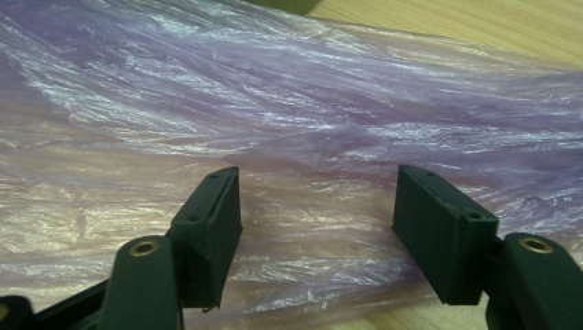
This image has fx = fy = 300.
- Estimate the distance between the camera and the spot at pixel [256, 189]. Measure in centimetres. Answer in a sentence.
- The estimated depth of the spot at pixel [256, 189] from the camera is 10.8 centimeters.
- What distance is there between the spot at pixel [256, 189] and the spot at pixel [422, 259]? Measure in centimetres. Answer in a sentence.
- The real-world distance between the spot at pixel [256, 189] and the spot at pixel [422, 259] is approximately 5.8 centimeters.
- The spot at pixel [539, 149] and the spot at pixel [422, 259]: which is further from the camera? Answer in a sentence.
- As for the spot at pixel [539, 149] and the spot at pixel [422, 259], the farther away is the spot at pixel [539, 149].
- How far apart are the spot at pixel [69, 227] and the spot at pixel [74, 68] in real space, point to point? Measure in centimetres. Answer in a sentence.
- The distance of the spot at pixel [69, 227] from the spot at pixel [74, 68] is about 8.0 centimeters.
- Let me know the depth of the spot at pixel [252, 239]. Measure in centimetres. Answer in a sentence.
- Seen from the camera, the spot at pixel [252, 239] lies at a depth of 9.8 centimeters.
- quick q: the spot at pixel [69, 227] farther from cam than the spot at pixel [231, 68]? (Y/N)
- N
